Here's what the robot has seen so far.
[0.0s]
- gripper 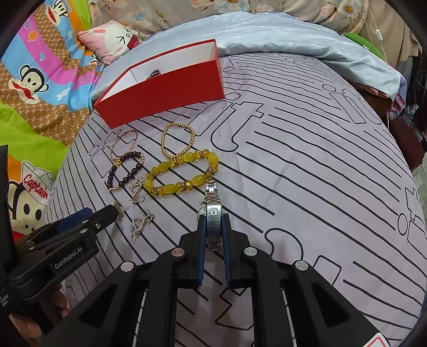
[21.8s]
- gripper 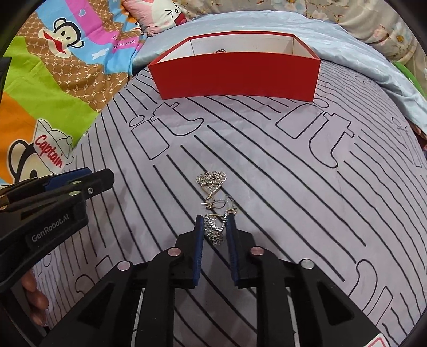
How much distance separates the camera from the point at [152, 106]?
23.1 centimetres
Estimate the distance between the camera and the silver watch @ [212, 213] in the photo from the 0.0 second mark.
11.7 centimetres
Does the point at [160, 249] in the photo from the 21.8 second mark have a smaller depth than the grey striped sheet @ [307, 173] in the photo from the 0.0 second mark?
yes
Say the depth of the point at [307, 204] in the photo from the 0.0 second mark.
13.1 centimetres
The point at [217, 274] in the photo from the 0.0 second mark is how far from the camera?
12.0 centimetres
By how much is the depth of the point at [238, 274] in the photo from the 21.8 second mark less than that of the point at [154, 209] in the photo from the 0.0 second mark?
9.8 centimetres
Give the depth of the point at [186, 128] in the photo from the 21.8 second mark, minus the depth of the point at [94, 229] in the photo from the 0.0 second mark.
7.3 centimetres
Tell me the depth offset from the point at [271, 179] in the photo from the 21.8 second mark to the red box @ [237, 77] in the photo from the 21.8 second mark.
4.1 centimetres
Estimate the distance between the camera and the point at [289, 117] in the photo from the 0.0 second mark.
18.5 centimetres
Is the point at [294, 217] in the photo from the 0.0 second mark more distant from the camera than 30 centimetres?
no
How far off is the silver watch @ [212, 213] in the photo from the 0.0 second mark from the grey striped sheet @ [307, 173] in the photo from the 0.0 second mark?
10.1 centimetres
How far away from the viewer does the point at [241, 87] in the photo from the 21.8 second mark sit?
19.0 centimetres
